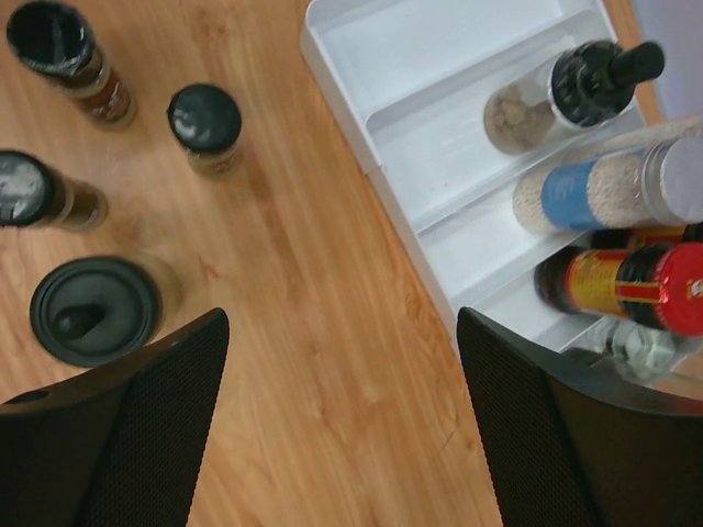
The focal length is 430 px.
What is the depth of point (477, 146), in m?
0.40
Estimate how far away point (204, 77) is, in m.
0.34
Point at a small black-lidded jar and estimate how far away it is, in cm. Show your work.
Position in the image: (203, 112)
Edge pixels: (180, 144), (239, 113)
Size in pixels = √((239 − 180)² + (144 − 113)²) = 67 px
True size ≈ 3.9 cm
Depth = focal length × true size / size in pixels = 430 × 3.9 / 67 = 25.0 cm
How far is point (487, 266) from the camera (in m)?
0.40
